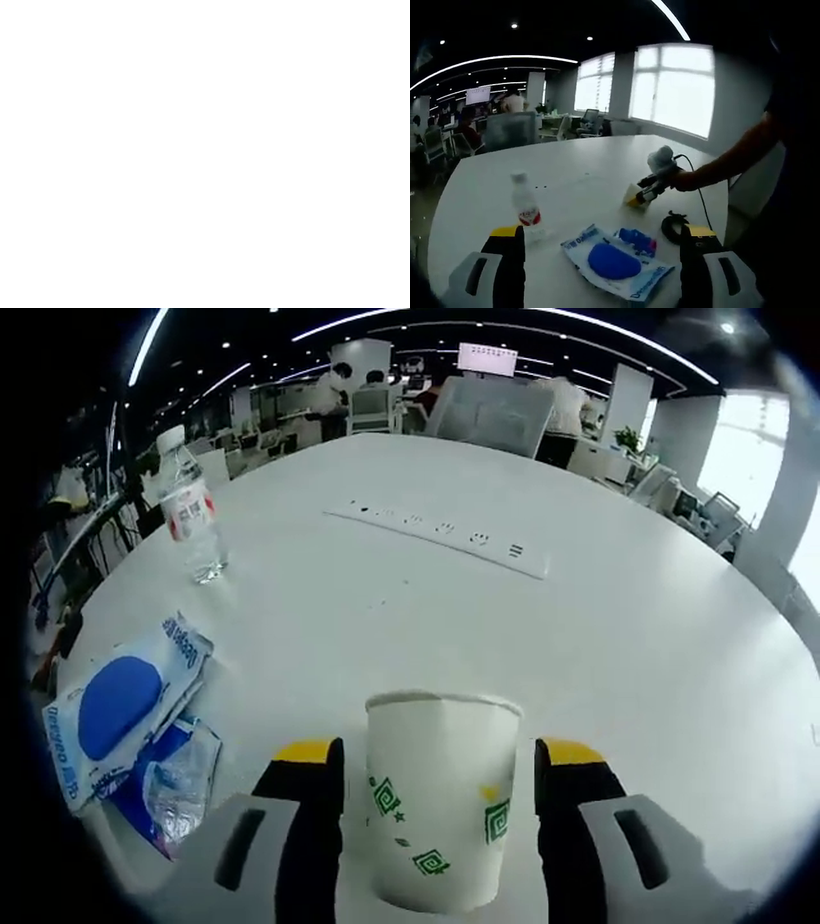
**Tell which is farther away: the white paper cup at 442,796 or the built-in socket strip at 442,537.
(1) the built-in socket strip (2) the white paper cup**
(1)

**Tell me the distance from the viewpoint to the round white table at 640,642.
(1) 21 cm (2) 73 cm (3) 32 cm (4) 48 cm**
(1)

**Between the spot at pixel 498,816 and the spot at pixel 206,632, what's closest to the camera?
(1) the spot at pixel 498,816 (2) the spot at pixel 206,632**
(1)

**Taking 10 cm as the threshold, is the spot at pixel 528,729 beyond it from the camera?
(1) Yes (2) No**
(1)

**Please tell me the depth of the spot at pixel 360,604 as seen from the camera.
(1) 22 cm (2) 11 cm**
(1)

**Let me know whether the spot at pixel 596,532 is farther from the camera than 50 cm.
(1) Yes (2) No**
(2)

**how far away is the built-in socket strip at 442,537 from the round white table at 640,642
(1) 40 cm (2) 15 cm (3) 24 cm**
(3)

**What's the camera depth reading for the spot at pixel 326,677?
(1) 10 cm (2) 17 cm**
(2)

